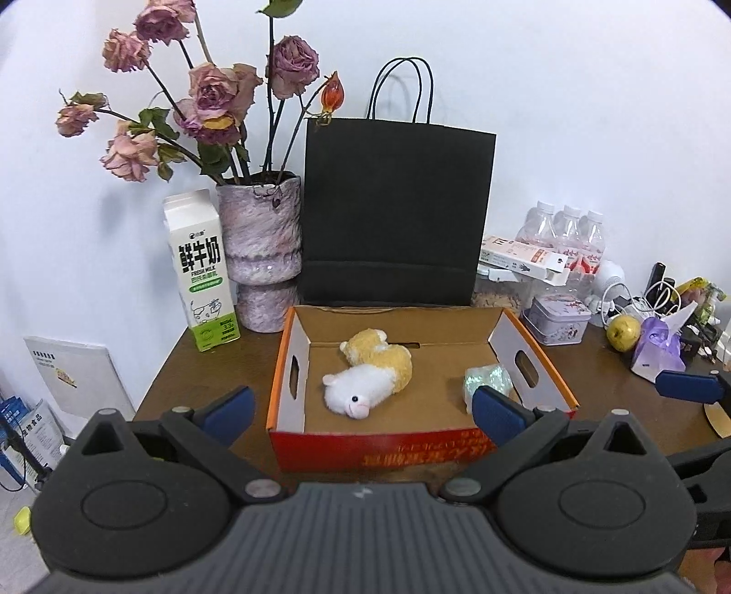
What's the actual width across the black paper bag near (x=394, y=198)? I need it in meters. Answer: 0.25 meters.
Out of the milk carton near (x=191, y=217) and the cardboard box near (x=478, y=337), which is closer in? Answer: The milk carton.
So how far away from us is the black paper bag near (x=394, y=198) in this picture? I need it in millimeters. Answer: 441 millimeters.
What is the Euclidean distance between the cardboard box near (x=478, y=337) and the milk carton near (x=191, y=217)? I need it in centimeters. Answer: 47 centimeters.
